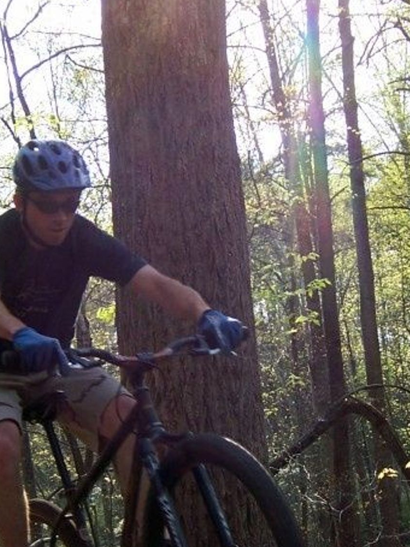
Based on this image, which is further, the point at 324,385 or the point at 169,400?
the point at 324,385

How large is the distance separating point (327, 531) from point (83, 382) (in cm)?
1341

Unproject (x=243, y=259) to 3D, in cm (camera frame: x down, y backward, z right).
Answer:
(-6, -426, 17)

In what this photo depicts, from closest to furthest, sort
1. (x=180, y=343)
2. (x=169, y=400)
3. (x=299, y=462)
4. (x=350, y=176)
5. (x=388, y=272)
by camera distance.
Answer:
1. (x=180, y=343)
2. (x=169, y=400)
3. (x=299, y=462)
4. (x=350, y=176)
5. (x=388, y=272)

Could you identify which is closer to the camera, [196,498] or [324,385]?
[196,498]

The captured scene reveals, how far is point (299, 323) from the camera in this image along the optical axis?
1684 cm

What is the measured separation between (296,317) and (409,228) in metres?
8.70

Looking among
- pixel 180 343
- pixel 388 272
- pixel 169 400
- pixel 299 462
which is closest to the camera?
pixel 180 343

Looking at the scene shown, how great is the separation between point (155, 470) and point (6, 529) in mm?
930

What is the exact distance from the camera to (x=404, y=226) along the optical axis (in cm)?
2319

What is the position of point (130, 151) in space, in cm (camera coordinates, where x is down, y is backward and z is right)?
(-54, -426, -32)

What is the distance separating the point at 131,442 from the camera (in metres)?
3.61

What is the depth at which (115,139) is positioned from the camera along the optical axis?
14.2ft

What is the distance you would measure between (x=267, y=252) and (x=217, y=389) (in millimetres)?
26017

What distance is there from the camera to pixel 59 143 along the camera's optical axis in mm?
3754

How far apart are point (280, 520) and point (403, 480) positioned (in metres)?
6.49

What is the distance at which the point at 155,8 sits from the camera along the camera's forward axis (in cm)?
427

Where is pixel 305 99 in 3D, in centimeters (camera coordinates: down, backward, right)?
(-297, -1649, 171)

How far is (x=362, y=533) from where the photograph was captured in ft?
58.5

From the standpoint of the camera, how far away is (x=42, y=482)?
83.4 feet

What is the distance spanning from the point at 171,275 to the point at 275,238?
890 inches

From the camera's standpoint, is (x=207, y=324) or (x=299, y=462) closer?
(x=207, y=324)

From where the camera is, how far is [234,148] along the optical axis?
431cm
